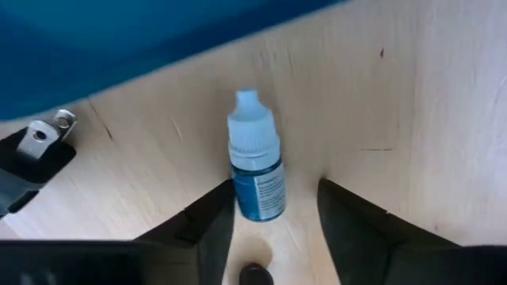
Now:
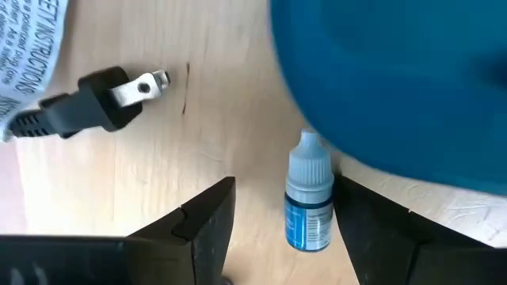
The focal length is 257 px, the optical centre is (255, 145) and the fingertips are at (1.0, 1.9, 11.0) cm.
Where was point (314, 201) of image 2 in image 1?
[262, 166]
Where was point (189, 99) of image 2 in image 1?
[107, 123]
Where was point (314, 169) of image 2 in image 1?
[258, 132]
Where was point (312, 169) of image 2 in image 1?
[256, 132]
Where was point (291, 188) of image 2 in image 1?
[236, 157]
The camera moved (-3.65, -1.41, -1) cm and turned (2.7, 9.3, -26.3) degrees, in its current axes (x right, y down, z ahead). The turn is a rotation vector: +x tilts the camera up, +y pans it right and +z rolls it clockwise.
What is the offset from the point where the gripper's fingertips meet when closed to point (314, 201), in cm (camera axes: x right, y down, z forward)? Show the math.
Same point in image 1: (262, 166)
Lens distortion: small
With the camera's turn undone = (262, 166) rotated by (-2.7, -9.3, 26.3) degrees = (208, 170)
Disparity in x = 208 - 314 = -106 px
Pixels from centre = 208 - 255 = -47 px
Depth = (focal length × move right - pixels from centre × move ahead) / disparity = (257 × (-3.65) - (-47) × (-1)) / (-106) = (-938.05 - 47) / (-106) = -985.05 / (-106) = 9.3 cm
Right of the camera = (x - centre x) × depth / focal length = (314 - 255) × 9.3 / 257 = 2.1 cm
Down from the camera = (y - centre y) × depth / focal length = (201 - 145) × 9.3 / 257 = 2.0 cm
Offset = (right, down, depth) - fingertips = (2.1, 2.0, 9.3) - (1.0, 1.9, 11.0) = (1.1, 0.1, -1.7) cm
Between the fingers? yes
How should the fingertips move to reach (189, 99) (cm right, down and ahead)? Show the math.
Same point in image 1: (107, 123)
Lens distortion: small
With the camera's turn undone = (107, 123) rotated by (-2.7, -9.3, 26.3) degrees = (75, 53)
Disparity in x = 75 - 189 = -114 px
Pixels from centre = 75 - 255 = -180 px
Depth = (focal length × move right - pixels from centre × move ahead) / disparity = (257 × (-3.65) - (-180) × (-1)) / (-114) = (-938.05 - 180) / (-114) = -1118.05 / (-114) = 9.8 cm
Right of the camera = (x - centre x) × depth / focal length = (189 - 255) × 9.8 / 257 = -2.5 cm
Down from the camera = (y - centre y) × depth / focal length = (99 - 145) × 9.8 / 257 = -1.8 cm
Offset = (right, down, depth) - fingertips = (-2.5, -1.8, 9.8) - (1.0, 1.9, 11.0) = (-3.5, -3.7, -1.2) cm
Between the fingers? no
